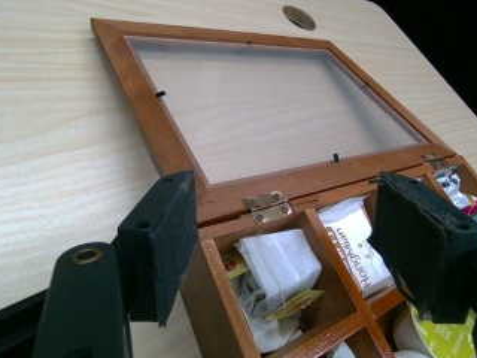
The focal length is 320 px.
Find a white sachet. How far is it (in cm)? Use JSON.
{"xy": [278, 254], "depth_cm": 16.2}
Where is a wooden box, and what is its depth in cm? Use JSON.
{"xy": [264, 115], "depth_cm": 27.9}
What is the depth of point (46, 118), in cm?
19.6
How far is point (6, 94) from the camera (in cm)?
19.4
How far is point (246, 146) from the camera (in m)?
0.250
